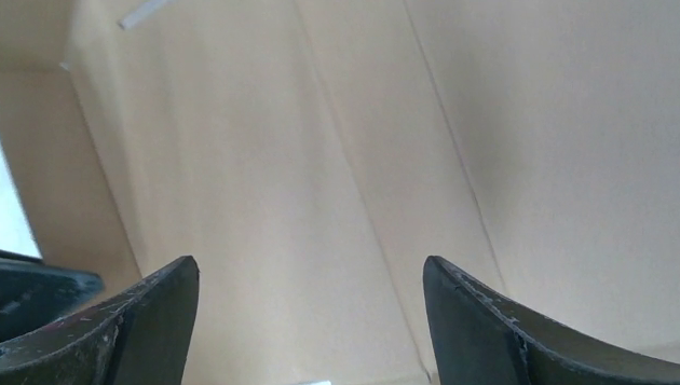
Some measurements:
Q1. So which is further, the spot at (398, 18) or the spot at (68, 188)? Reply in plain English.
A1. Checking the spot at (398, 18) against the spot at (68, 188), the farther from the camera turns out to be the spot at (68, 188).

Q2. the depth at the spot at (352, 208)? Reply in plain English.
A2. The estimated depth of the spot at (352, 208) from the camera is 25.8 cm.

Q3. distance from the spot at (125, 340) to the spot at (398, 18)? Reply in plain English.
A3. The spot at (398, 18) lies at a distance from the spot at (125, 340) of about 19.9 cm.

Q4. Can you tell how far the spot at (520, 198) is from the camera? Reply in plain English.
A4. From where the picture was taken, the spot at (520, 198) is about 22.3 cm away.

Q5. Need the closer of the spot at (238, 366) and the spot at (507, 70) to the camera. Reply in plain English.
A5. Comparing the spot at (238, 366) and the spot at (507, 70), the smaller distance from the camera belongs to the spot at (507, 70).

